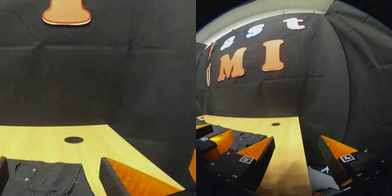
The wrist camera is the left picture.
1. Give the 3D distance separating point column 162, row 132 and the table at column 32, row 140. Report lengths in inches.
Somewhere around 18.5 inches.
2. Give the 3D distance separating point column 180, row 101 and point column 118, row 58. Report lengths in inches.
Somewhere around 11.8 inches.
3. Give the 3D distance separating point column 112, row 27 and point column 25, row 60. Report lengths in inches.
Somewhere around 13.6 inches.
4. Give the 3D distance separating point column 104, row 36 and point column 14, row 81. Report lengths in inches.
Somewhere around 14.7 inches.
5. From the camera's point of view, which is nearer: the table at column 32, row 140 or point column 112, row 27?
The table at column 32, row 140 is the nearer one.
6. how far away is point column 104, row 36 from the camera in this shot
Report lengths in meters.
Depth: 0.618 meters.
